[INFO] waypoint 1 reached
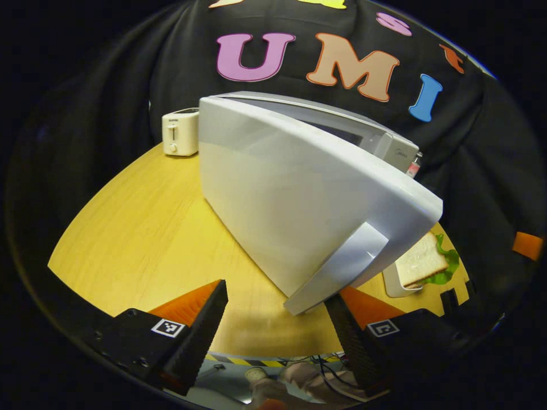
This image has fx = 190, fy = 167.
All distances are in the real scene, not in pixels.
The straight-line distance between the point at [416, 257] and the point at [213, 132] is 45.0 cm.
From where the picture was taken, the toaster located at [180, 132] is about 47.3 cm away.
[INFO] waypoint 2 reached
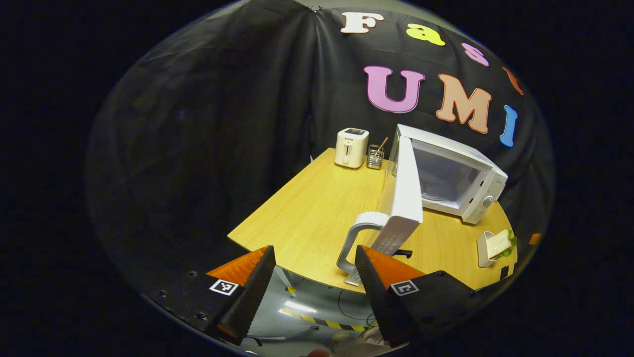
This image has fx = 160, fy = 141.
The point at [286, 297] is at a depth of 66.7 cm.
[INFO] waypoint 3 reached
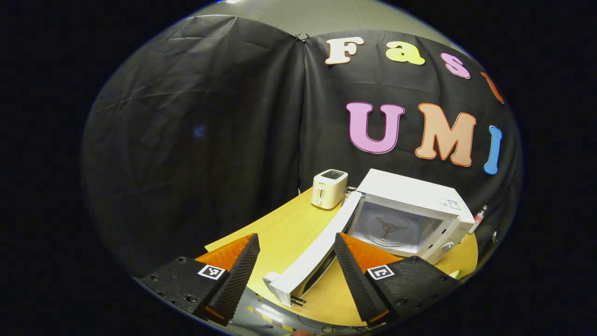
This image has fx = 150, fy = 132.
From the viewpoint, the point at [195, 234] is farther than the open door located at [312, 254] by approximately 35.3 cm.
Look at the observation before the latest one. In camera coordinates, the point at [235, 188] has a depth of 61.1 cm.
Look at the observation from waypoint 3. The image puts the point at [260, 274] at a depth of 32.1 cm.
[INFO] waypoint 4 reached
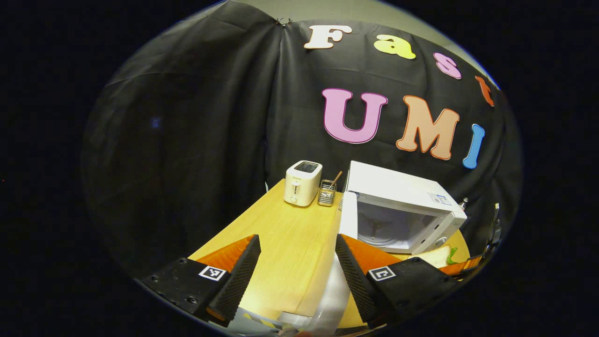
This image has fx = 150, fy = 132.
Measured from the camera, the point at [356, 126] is 67.6 cm away.
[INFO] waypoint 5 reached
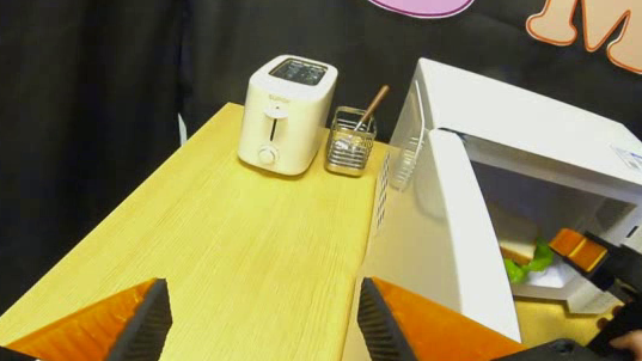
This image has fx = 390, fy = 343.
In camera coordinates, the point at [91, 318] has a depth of 10.1 cm.
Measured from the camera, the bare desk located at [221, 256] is 44.9 cm away.
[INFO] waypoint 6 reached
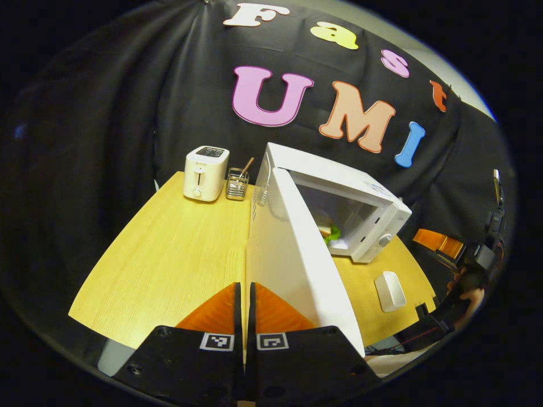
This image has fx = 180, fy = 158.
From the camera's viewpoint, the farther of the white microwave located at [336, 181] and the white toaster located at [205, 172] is the white toaster.
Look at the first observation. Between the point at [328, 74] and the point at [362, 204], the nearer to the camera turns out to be the point at [362, 204].
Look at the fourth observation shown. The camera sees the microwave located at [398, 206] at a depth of 29.7 cm.
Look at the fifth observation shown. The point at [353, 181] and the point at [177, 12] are 52.9 cm apart.
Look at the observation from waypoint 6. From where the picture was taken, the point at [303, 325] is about 8.1 cm away.
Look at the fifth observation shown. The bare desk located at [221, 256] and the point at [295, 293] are 10.3 cm apart.
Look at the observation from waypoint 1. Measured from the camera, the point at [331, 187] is 11.1 cm away.
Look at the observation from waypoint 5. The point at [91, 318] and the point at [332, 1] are 75.8 cm apart.
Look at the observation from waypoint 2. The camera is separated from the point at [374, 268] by 9.8 cm.
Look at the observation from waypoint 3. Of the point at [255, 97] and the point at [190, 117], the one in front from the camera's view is the point at [190, 117].
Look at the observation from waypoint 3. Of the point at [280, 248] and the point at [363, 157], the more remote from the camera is the point at [363, 157].
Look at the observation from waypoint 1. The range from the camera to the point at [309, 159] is 11.7 cm.
